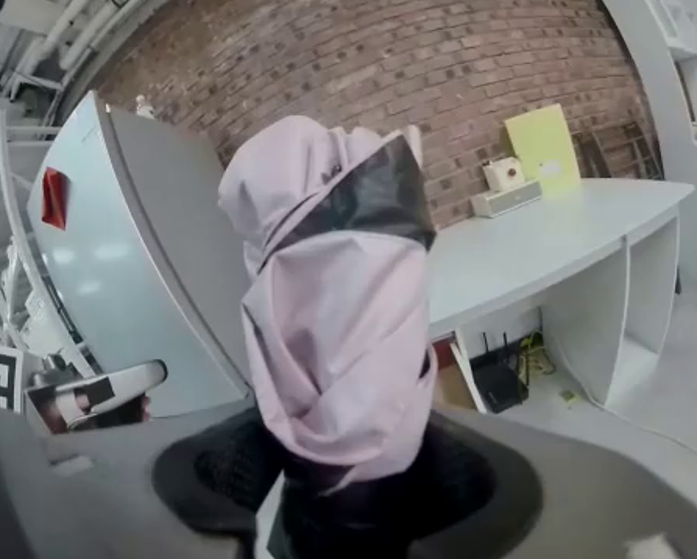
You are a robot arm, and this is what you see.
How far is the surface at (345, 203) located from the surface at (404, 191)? I'd say 2.2 cm.
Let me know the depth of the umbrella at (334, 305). The camera is 7.0 cm from the umbrella at (334, 305).
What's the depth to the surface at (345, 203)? Roughly 7.4 cm.
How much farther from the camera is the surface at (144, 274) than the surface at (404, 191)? That's about 33.2 cm.
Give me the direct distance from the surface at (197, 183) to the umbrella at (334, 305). approx 81.1 cm
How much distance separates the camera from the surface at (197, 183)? It's about 64.7 cm away.
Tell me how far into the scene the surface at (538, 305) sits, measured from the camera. Estimated at 92.7 cm.
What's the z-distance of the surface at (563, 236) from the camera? Roughly 45.3 cm.
